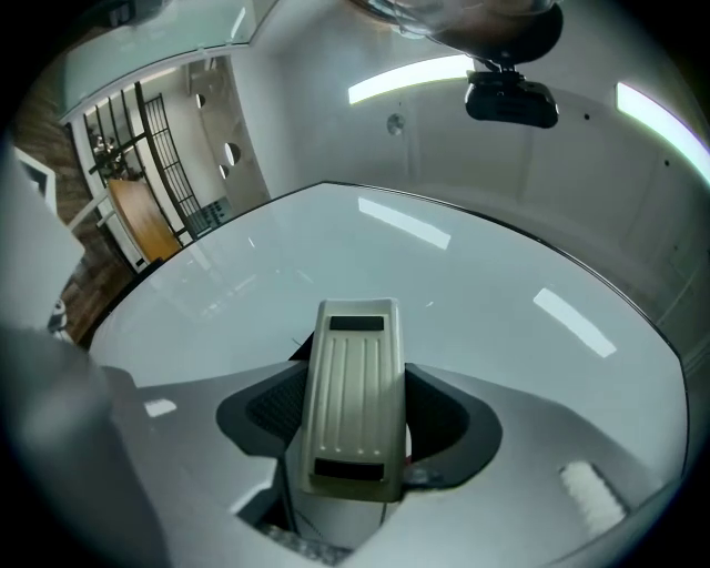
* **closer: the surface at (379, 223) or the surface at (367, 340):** the surface at (367, 340)
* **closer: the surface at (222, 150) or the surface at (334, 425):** the surface at (334, 425)
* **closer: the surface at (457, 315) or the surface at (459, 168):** the surface at (457, 315)
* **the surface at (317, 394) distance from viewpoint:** 0.08 m
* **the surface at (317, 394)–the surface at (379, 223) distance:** 0.30 m
